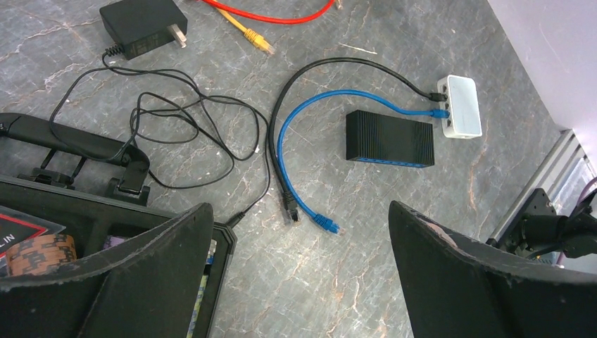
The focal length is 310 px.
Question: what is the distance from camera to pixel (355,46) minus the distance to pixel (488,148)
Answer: -95 millimeters

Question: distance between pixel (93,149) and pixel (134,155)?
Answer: 34 millimeters

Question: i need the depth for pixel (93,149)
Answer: 286 millimeters

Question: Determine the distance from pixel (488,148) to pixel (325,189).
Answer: 352 millimeters

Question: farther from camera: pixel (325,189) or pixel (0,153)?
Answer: pixel (325,189)

